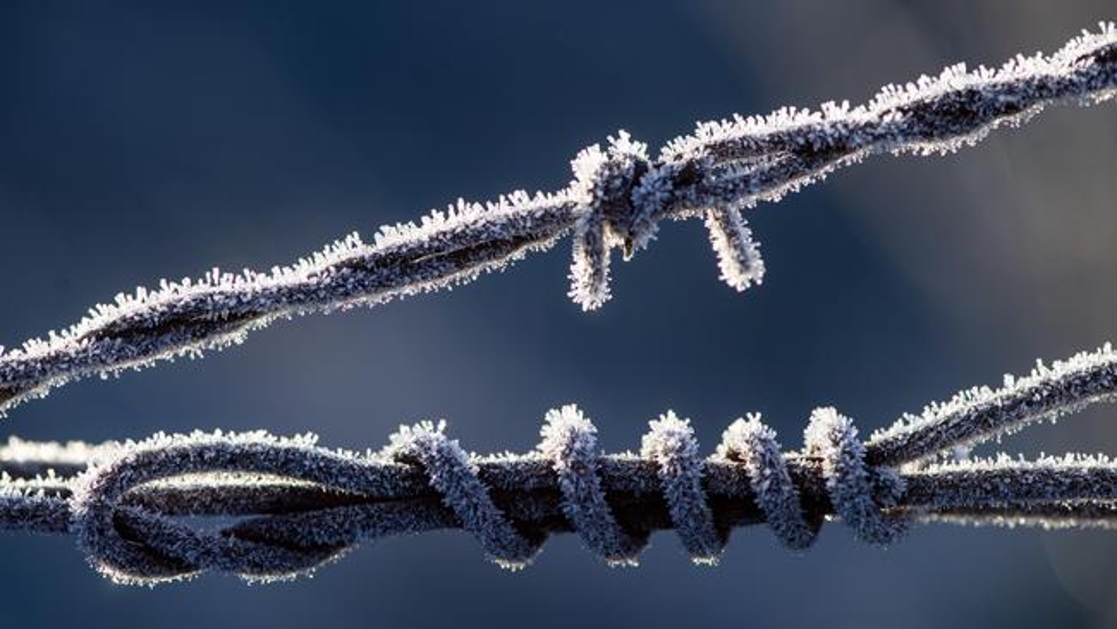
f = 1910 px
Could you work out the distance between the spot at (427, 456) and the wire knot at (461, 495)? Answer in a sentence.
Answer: The direct distance between the spot at (427, 456) and the wire knot at (461, 495) works out to 6 mm.
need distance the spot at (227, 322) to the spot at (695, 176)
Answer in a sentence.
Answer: The actual distance between the spot at (227, 322) and the spot at (695, 176) is close to 56 mm.
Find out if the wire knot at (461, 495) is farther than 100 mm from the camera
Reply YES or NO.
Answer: YES
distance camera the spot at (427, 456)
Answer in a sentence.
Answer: The spot at (427, 456) appears at a camera distance of 218 mm.
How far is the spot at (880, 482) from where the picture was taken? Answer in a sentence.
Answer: The camera is separated from the spot at (880, 482) by 216 mm.
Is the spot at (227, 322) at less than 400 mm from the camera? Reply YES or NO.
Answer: YES
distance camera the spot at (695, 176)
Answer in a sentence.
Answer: The spot at (695, 176) appears at a camera distance of 215 mm.
